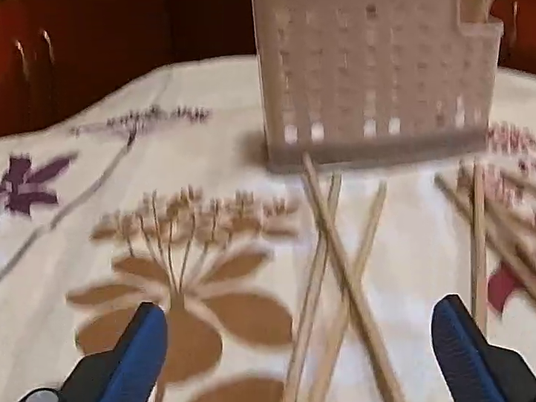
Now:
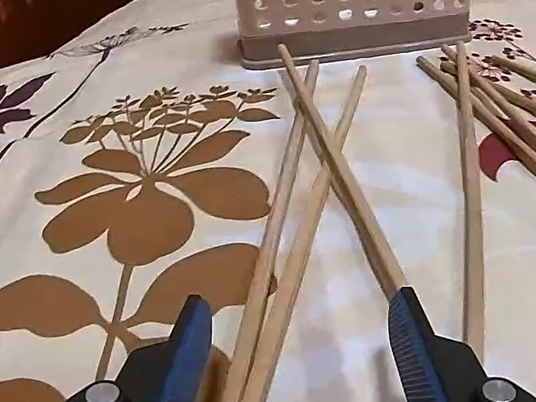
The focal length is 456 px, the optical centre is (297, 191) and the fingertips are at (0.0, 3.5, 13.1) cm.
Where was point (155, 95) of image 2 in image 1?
[181, 195]
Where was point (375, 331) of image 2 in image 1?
out of view
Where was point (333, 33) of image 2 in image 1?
[356, 147]
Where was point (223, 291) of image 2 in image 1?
out of view
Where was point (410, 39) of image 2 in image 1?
[430, 153]
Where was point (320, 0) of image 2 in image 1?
[345, 112]
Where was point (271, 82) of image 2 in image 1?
[295, 197]
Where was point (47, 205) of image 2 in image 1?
[78, 308]
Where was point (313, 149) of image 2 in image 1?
[334, 277]
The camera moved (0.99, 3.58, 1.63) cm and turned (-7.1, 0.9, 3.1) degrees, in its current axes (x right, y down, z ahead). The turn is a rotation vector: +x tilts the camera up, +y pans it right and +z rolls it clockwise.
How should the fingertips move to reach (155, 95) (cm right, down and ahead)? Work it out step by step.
In image 1: (181, 195)
Lens distortion: too large to triangulate
Estimated depth ≈ 30.2 cm
Right of the camera ≈ -9.9 cm
Down from the camera ≈ -6.7 cm
From the fingertips = (right, down, depth) - fingertips = (-9.9, -6.7, 30.2) - (0.0, 3.5, 13.1) = (-9.9, -10.2, 17.1) cm
Would closing now pinch that exact spot? no
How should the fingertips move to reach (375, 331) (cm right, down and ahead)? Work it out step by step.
In image 1: out of view, so can't triangulate
Estimated depth ≈ 14.8 cm
Right of the camera ≈ 2.7 cm
Down from the camera ≈ 4.8 cm
From the fingertips = (right, down, depth) - fingertips = (2.7, 4.8, 14.8) - (0.0, 3.5, 13.1) = (2.7, 1.3, 1.7) cm
Would closing now pinch that exact spot? maybe
